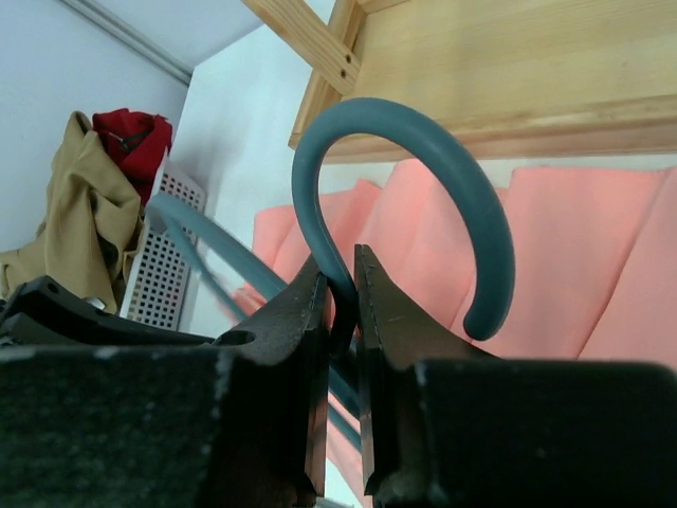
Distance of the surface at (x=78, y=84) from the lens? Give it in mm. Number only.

815

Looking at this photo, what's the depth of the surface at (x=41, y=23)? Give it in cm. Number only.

77.3

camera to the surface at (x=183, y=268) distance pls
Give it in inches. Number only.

24.6

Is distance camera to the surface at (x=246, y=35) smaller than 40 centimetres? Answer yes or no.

No.

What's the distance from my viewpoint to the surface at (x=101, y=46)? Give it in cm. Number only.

78.1

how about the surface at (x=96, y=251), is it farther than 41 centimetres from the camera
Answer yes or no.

Yes.

